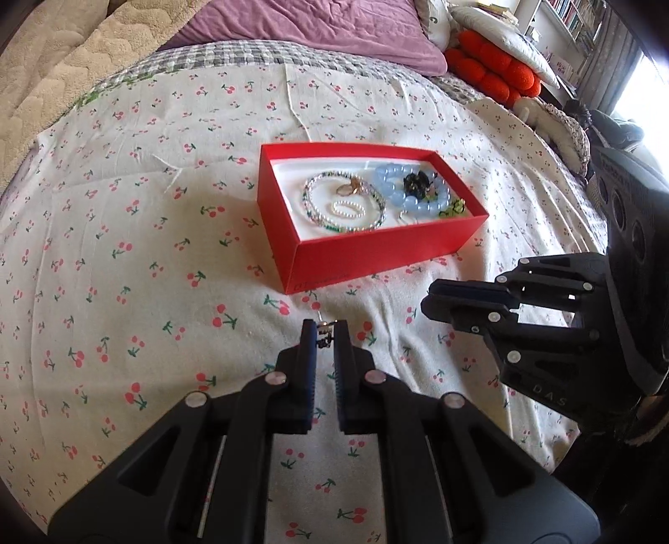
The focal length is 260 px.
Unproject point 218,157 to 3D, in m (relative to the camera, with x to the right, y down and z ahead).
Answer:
(-0.102, -0.103, 0.220)

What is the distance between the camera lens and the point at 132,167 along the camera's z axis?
0.609 ft

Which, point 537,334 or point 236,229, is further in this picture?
point 236,229

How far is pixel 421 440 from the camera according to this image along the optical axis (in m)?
0.050

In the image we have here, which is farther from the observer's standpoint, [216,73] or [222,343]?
[216,73]

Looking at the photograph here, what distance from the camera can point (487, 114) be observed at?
0.434 m

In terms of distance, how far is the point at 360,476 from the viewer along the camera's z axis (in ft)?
0.385

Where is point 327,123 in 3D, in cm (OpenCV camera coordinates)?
(0.5, -17.5, 28.8)

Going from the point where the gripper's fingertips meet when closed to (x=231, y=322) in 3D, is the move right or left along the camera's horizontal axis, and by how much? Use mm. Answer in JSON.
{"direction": "left", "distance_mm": 54}

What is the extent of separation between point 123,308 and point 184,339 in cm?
5.3

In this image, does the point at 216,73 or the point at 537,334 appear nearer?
the point at 537,334

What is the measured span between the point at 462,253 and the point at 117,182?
1.140 feet

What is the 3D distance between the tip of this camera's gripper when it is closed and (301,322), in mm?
34

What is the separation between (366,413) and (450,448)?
0.028 metres

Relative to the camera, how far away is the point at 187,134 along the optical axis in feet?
0.700

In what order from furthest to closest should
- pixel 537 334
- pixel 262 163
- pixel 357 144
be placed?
1. pixel 357 144
2. pixel 262 163
3. pixel 537 334

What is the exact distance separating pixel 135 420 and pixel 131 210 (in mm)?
160

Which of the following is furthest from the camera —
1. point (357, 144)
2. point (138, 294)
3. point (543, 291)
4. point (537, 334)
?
point (357, 144)

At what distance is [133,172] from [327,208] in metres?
0.193

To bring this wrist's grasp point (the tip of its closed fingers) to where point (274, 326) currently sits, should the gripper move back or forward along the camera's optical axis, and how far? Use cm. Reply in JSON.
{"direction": "forward", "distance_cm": 2.0}

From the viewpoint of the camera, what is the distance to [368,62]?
423mm

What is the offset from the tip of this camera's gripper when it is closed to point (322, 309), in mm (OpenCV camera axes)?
(0, -4, 41)

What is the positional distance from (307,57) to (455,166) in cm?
30.7

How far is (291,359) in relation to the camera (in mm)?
92

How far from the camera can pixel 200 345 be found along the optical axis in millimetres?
133

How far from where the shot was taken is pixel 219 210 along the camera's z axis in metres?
0.181

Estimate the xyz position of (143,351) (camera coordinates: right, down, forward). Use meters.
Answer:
(-0.110, 0.053, 0.122)
